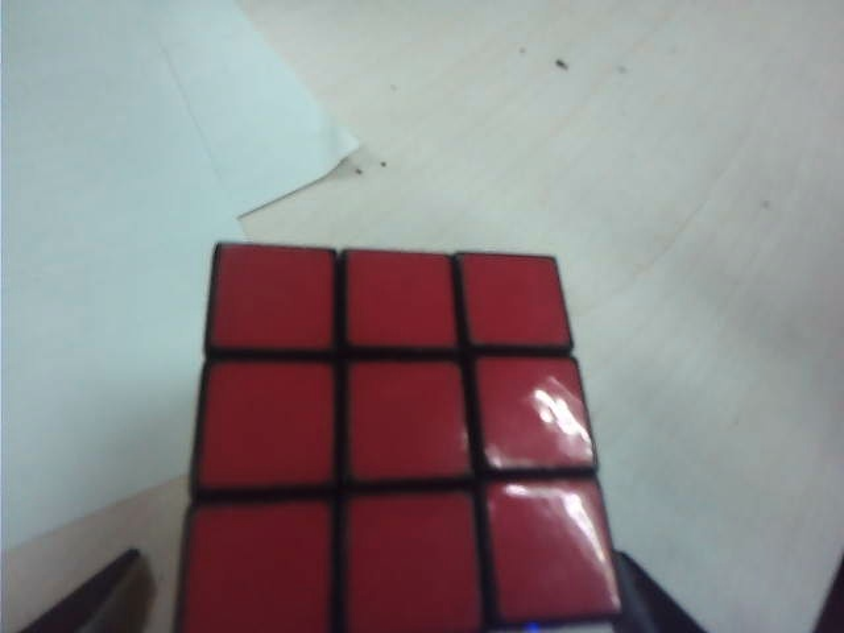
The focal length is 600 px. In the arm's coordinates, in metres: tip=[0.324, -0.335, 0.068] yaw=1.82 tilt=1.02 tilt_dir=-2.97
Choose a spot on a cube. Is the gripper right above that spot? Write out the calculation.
Cube: pixel (397, 437)
Where the gripper would land: (374, 557)
Offset right in the picture ≈ 0.001 m
Offset up in the picture ≈ 0.013 m
Picture right, in the arm's axes = (cos(yaw), sin(yaw)) = (cos(1.82), sin(1.82)) = (-0.247, 0.969)
Picture up, in the arm's axes = (-sin(yaw), cos(yaw)) = (-0.969, -0.247)
Move = offset right × picture right + offset up × picture up = 0.001 × (-0.247, 0.969) + 0.013 × (-0.969, -0.247) = (-0.013, -0.002) m
Target = tip + move = (0.324, -0.335) + (-0.013, -0.002) = (0.311, -0.337) m
Distance to move = √((-0.013)² + (-0.002)²) = 0.013 m
Lined up (within 0.02 m)? 0.013 < 0.02, so yes
